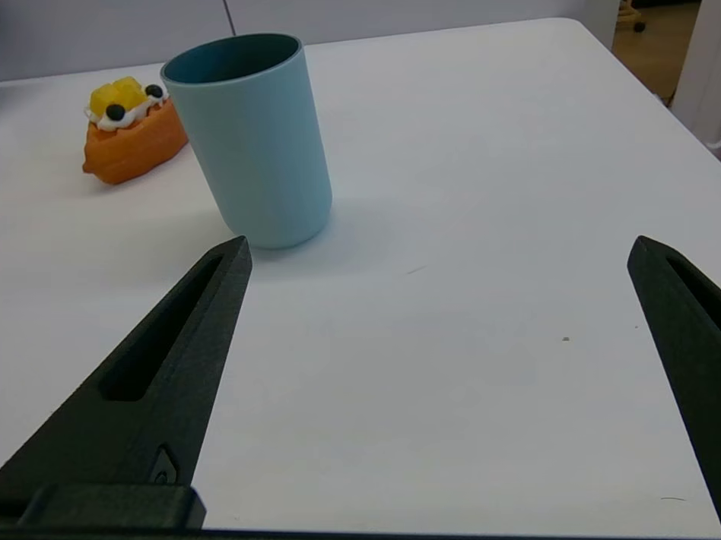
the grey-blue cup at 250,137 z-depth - 0.295 m.
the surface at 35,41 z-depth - 0.685 m.
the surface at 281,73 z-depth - 0.284 m.
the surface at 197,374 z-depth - 0.100 m.
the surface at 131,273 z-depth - 0.365 m.
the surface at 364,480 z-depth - 0.227 m.
